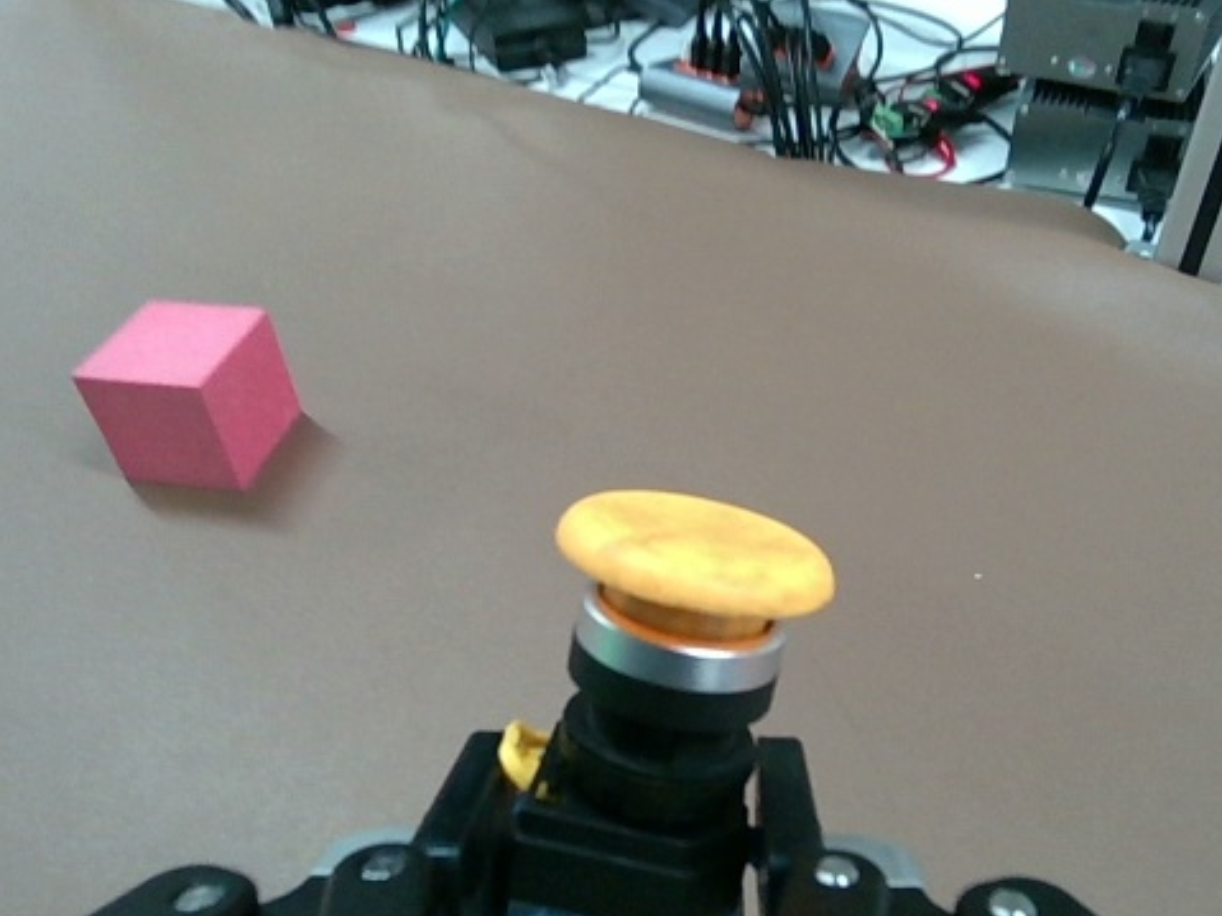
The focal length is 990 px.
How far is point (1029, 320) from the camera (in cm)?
52.4
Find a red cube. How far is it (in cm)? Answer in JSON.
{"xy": [187, 394], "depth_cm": 40.2}
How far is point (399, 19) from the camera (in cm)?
95.7
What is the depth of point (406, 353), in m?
0.52
